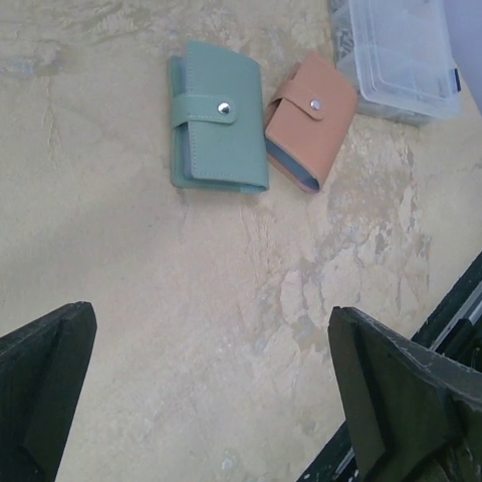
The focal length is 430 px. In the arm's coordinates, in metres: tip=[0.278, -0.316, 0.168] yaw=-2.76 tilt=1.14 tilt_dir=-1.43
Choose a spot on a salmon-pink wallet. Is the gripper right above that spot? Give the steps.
Salmon-pink wallet: at (310, 109)
Spot straight below the gripper: (105, 330)
Error right in the picture ≈ 0.146 m
Error up in the picture ≈ 0.183 m
Picture right, in the arm's axes = (cos(yaw), sin(yaw)) = (cos(-2.76), sin(-2.76)) = (-0.928, -0.372)
Picture up, in the arm's axes = (-sin(yaw), cos(yaw)) = (0.372, -0.928)
Move = error right · picture right + error up · picture up = 0.146 · (-0.928, -0.372) + 0.183 · (0.372, -0.928) = (-0.067, -0.224) m
New position = tip + move = (0.278, -0.316) + (-0.067, -0.224) = (0.211, -0.540) m
Distance to move = √((-0.067)² + (-0.224)²) = 0.234 m
Lined up (within 0.02 m)? 0.234 ≥ 0.02, so no
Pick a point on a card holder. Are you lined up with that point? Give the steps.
Card holder: at (213, 75)
Spot straight below the gripper: (105, 330)
Error right in the picture ≈ 0.056 m
Error up in the picture ≈ 0.185 m
Picture right, in the arm's axes = (cos(yaw), sin(yaw)) = (cos(-2.76), sin(-2.76)) = (-0.928, -0.372)
Picture up, in the arm's axes = (-sin(yaw), cos(yaw)) = (0.372, -0.928)
Move = error right · picture right + error up · picture up = 0.056 · (-0.928, -0.372) + 0.185 · (0.372, -0.928) = (0.017, -0.193) m
New position = tip + move = (0.278, -0.316) + (0.017, -0.193) = (0.295, -0.509) m
Distance to move = √(0.017² + (-0.193)²) = 0.194 m
Lined up (within 0.02 m)? 0.194 ≥ 0.02, so no
